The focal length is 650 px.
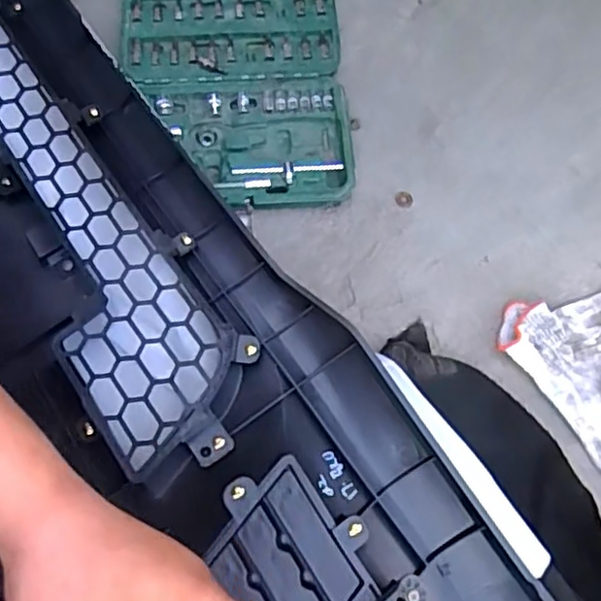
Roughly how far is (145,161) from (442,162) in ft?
0.990

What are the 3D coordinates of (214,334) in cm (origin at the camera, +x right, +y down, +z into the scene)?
(-7.1, 2.5, 52.6)

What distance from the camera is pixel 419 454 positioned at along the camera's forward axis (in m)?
0.532

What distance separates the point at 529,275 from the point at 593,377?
10.7 centimetres

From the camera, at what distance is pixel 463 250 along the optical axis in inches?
25.19

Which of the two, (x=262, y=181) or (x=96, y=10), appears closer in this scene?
(x=262, y=181)

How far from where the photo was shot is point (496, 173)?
676 millimetres

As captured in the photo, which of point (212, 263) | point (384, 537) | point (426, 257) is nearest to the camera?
point (384, 537)

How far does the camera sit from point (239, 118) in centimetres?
64.1

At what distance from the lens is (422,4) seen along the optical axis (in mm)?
724

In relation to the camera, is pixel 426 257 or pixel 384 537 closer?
pixel 384 537

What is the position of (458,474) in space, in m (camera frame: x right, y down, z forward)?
(0.119, 0.129, 0.517)

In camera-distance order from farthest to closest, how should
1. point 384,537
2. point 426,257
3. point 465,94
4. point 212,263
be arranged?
point 465,94 > point 426,257 > point 212,263 > point 384,537

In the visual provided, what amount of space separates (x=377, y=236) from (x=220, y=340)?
20.6 centimetres

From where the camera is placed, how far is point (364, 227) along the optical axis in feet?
2.110

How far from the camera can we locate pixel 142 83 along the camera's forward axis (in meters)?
0.639

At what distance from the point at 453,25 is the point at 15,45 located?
1.561 feet

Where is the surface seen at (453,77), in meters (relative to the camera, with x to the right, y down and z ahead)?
(0.169, -0.250, 0.705)

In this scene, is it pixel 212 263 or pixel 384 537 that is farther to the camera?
pixel 212 263

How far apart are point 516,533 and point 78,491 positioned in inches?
13.19

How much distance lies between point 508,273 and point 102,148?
16.01 inches

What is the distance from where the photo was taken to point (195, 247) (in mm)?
575

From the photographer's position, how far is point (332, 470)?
20.76 inches
